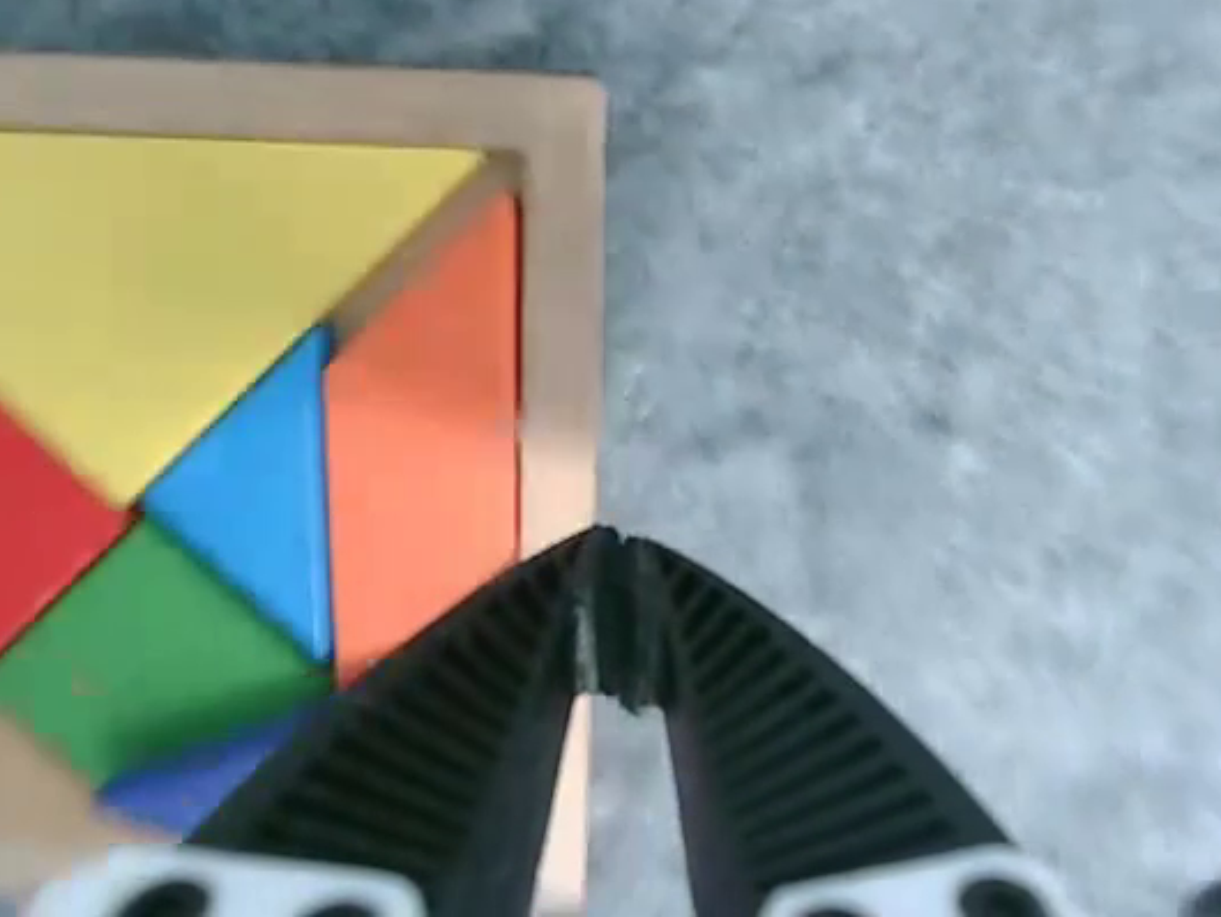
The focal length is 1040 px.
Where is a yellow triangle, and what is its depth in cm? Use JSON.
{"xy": [116, 282], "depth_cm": 13.6}
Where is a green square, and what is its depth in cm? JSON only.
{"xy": [150, 662], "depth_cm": 14.7}
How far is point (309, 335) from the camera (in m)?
0.138
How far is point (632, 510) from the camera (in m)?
0.154
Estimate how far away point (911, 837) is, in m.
0.082
